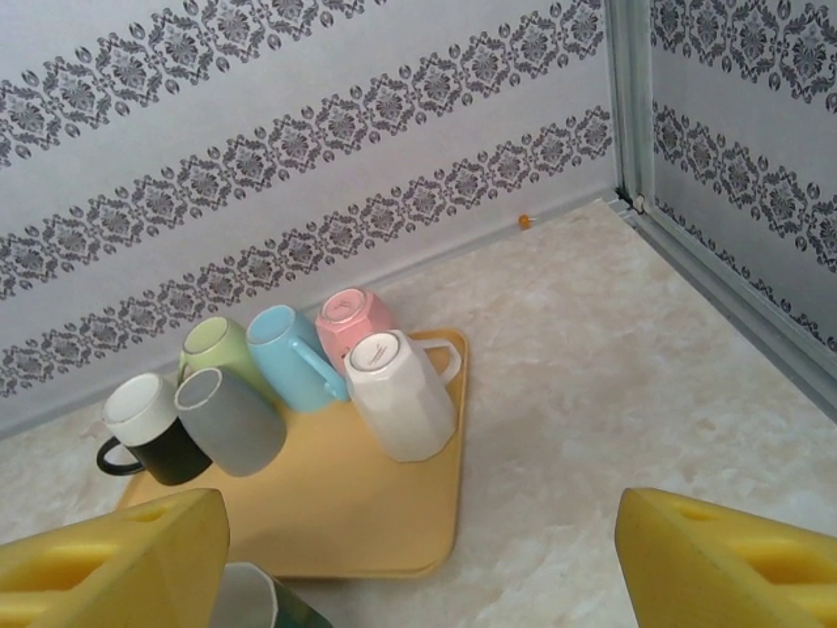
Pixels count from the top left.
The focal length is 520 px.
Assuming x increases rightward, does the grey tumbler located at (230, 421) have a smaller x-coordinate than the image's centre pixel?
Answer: Yes
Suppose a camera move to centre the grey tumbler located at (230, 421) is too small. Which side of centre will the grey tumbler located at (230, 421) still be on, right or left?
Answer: Left
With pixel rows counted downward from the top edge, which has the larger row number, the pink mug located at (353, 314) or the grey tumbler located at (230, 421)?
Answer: The grey tumbler
